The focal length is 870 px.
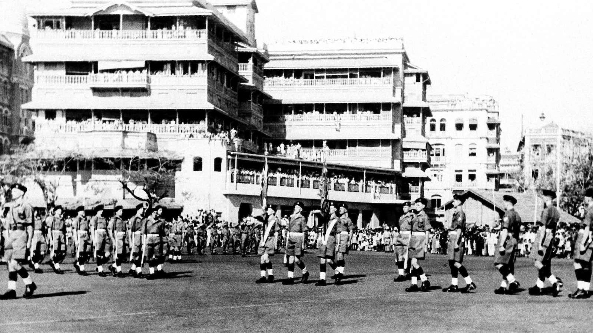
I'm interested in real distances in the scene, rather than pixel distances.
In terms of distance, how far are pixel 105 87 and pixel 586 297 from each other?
1893 inches

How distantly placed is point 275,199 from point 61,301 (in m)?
45.2

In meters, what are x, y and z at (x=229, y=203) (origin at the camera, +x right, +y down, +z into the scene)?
(-4.52, 2.50, 58.69)

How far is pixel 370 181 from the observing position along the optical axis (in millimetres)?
72125

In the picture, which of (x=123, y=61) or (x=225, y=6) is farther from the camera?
(x=225, y=6)

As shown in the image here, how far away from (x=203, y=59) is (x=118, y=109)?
6.98 m

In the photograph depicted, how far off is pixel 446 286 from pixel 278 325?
8.82m

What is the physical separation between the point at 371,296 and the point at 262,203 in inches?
1568

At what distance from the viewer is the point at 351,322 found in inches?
574

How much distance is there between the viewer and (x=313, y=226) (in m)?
57.1

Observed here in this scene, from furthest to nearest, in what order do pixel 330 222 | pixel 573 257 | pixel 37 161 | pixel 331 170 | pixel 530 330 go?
pixel 331 170
pixel 37 161
pixel 330 222
pixel 573 257
pixel 530 330

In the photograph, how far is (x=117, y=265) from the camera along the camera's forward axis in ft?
82.8

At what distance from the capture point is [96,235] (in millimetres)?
25938

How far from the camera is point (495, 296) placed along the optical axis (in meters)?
18.8

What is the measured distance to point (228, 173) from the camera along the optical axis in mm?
58812

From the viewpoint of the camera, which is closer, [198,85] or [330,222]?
[330,222]

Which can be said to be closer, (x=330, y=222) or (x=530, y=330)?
(x=530, y=330)

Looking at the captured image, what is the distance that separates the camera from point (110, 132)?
58.1 metres

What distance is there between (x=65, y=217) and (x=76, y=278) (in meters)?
9.06

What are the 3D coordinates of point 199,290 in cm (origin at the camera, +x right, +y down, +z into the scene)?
(-229, 293, 2066)

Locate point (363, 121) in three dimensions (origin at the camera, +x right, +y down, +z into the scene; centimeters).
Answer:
(592, -397, 7769)

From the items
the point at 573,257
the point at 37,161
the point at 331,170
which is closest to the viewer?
the point at 573,257

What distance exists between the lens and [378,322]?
14.5 metres
